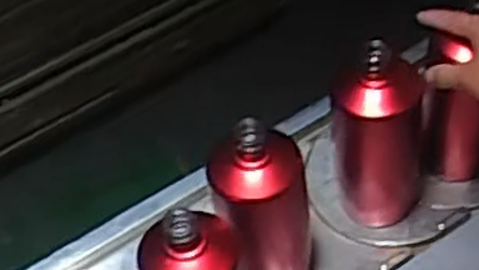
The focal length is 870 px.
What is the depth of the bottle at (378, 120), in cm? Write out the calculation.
Endpoints: (380, 38), (373, 227)
True span ~ 17.8 cm
Span in the image = sqrt((380 - 373)**2 + (227 - 38)**2) = 189 px
Distance from the camera = focal length * true span / span in the image = 870 * 17.8 / 189 = 81.9 cm
